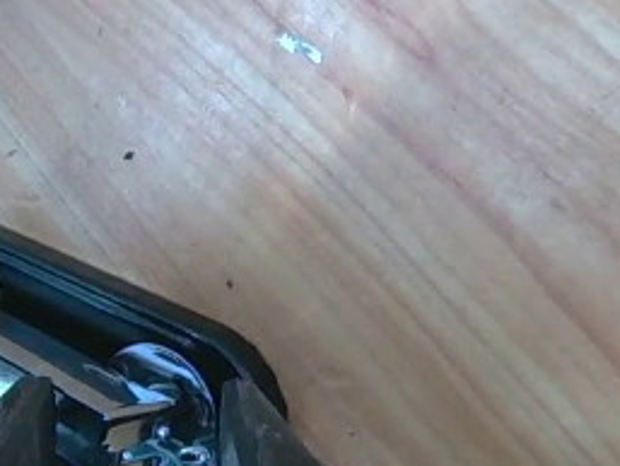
### How far is the tiny silvery fleck at (300, 47) from where the picture was taken?
1. 3.6cm
2. 15.3cm
3. 7.5cm
4. 31.5cm
2

### How far back from the lens is the anvil at (191, 459)?
1. 9.2cm
2. 15.7cm
3. 26.9cm
4. 5.3cm
2

### Depth estimate for the spot at (529, 196), please.
1. 13.5cm
2. 4.0cm
3. 7.4cm
4. 2.2cm
1

### Camera distance of the spot at (396, 73)?
1. 9.8cm
2. 14.5cm
3. 21.5cm
2

